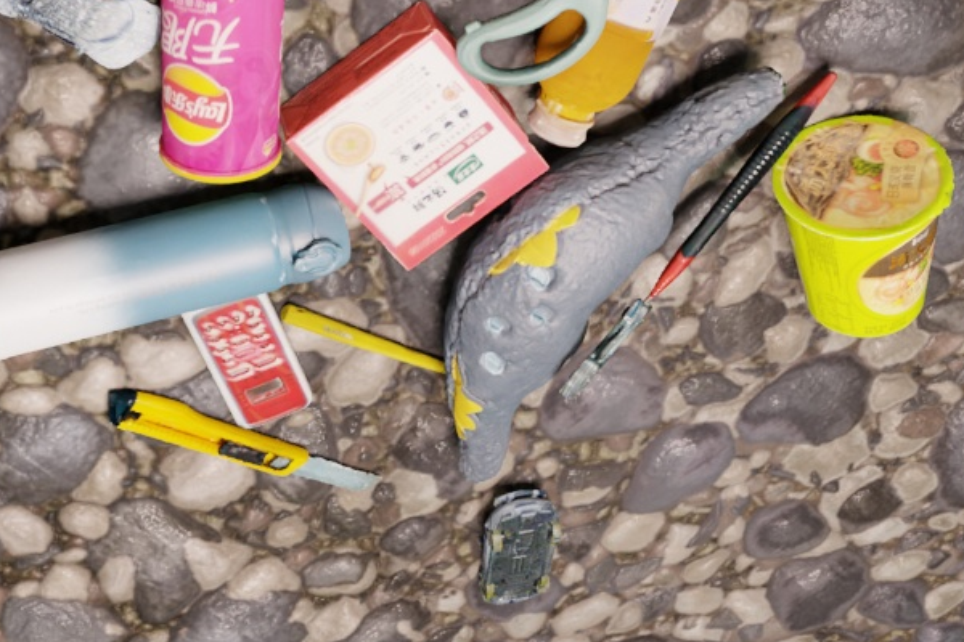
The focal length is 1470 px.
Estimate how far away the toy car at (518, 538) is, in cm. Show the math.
Edges: (523, 486), (513, 604)
Actual size ~ 8.9 cm
Apparent size = sqrt((523 - 513)**2 + (604 - 486)**2) = 118 px
Distance from the camera = focal length * actual size / apparent size = 1470 * 8.9 / 118 = 110.9 cm
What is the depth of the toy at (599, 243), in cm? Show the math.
Edges: (772, 68), (462, 474)
Actual size ~ 32.8 cm
Apparent size = sqrt((772 - 462)**2 + (474 - 68)**2) = 511 px
Distance from the camera = focal length * actual size / apparent size = 1470 * 32.8 / 511 = 94.4 cm
